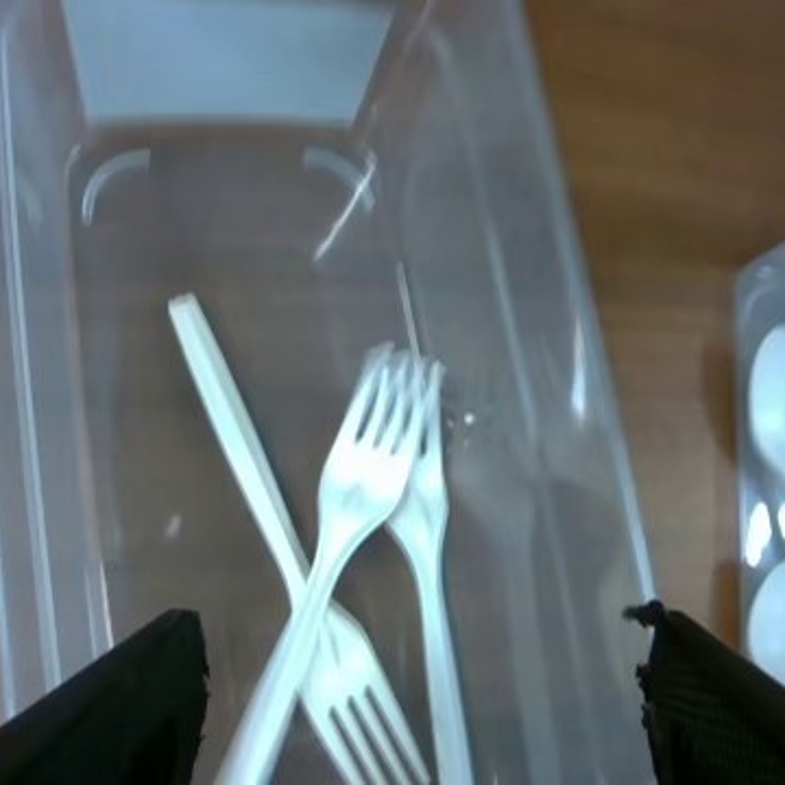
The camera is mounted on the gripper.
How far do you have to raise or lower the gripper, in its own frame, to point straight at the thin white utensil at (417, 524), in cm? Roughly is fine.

8 centimeters down

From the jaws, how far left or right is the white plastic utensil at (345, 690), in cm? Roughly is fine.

3 centimeters left

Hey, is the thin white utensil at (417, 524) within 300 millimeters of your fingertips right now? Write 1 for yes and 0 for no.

1

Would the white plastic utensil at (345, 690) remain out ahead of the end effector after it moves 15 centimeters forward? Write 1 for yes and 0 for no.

0

